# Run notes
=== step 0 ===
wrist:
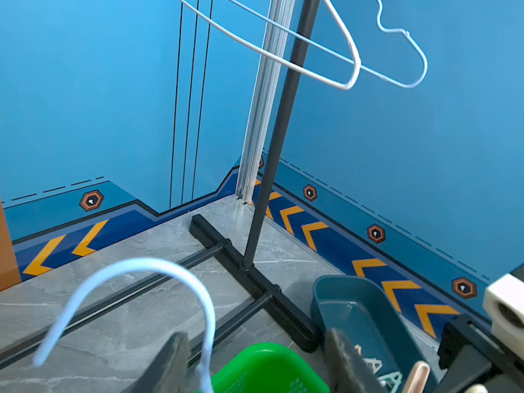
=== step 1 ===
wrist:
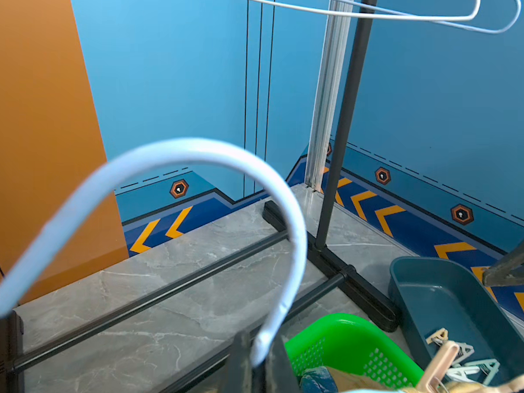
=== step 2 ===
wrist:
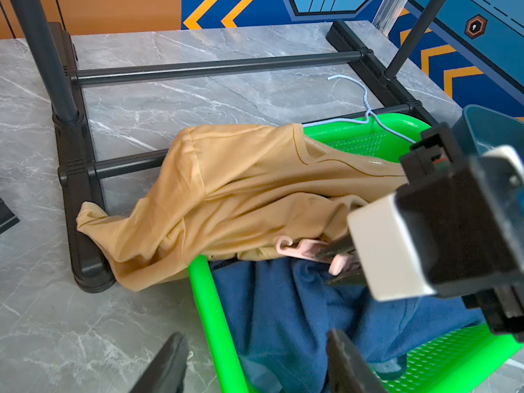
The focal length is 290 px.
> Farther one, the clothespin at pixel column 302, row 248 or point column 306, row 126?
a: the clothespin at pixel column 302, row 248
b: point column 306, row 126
b
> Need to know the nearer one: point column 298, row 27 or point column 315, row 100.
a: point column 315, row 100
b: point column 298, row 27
a
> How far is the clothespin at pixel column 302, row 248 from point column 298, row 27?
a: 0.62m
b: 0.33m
a
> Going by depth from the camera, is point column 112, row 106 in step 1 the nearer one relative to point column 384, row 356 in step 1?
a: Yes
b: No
b
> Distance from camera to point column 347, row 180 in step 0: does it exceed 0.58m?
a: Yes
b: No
a
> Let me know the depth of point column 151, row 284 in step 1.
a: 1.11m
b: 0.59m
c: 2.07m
b
